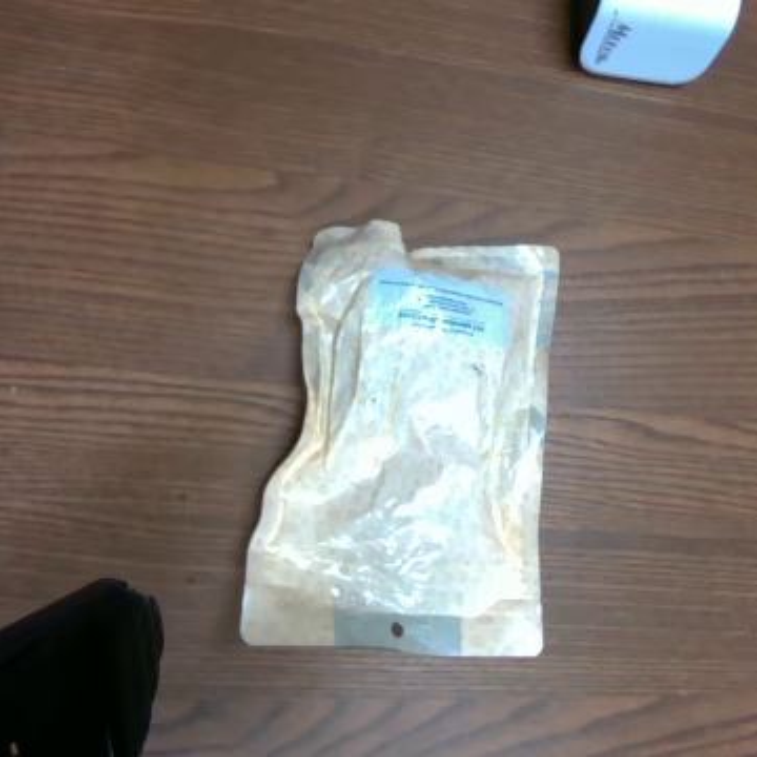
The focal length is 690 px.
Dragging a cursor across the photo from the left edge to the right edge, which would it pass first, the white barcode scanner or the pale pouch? the pale pouch
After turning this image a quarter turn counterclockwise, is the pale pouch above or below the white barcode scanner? below
